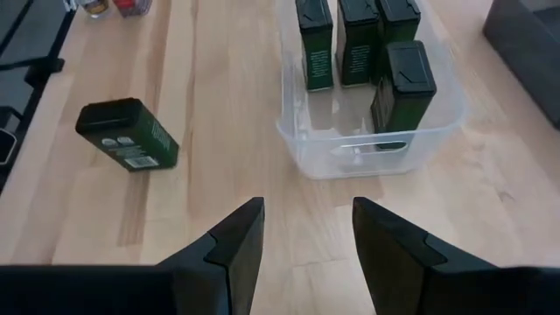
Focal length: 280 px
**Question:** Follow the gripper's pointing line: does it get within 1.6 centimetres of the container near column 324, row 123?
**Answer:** no

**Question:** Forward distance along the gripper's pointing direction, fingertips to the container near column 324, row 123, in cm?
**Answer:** 20.6

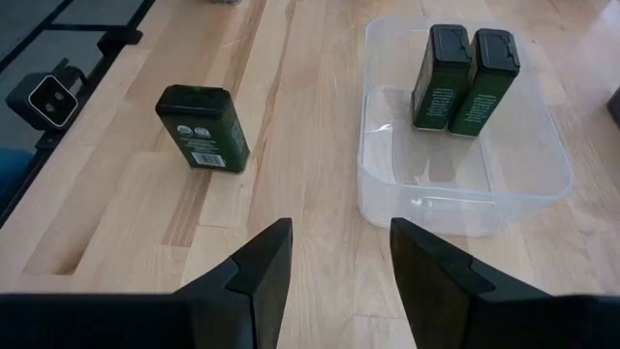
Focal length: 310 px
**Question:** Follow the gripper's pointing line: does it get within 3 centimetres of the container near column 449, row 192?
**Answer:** no

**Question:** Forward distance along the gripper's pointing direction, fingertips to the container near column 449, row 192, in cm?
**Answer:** 9.2

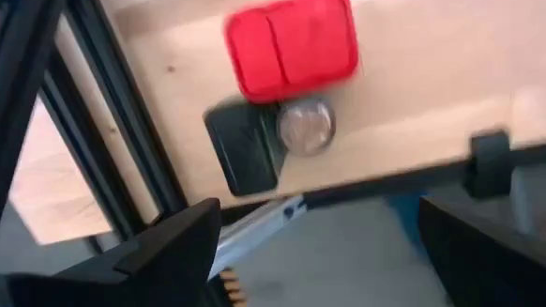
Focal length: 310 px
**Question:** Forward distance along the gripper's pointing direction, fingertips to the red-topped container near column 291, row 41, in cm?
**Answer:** 7.0

